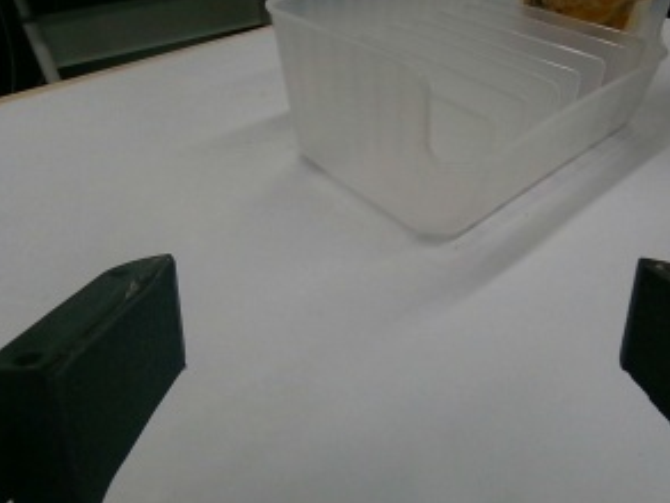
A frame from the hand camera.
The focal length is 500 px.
Out of the surface at (x=204, y=88) and the surface at (x=348, y=76), the one further from the camera is the surface at (x=204, y=88).
Comparing the surface at (x=383, y=353) and the surface at (x=410, y=5), the more distant object is the surface at (x=410, y=5).
From the lens, the surface at (x=428, y=362) is about 0.20 m away.
Measured from the camera, the surface at (x=588, y=69) is 0.29 m away.
Going straight from the surface at (x=204, y=88) to the surface at (x=348, y=76) covers 0.21 m.
The camera's distance to the surface at (x=321, y=382) comes out to 0.20 m.
